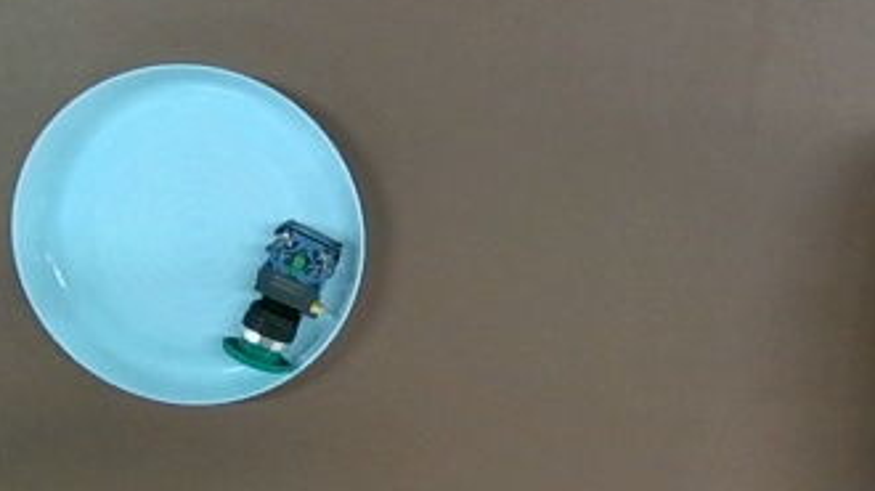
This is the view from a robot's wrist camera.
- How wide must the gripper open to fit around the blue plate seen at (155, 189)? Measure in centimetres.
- 18.4 cm.
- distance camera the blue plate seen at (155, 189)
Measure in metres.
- 0.560 m.
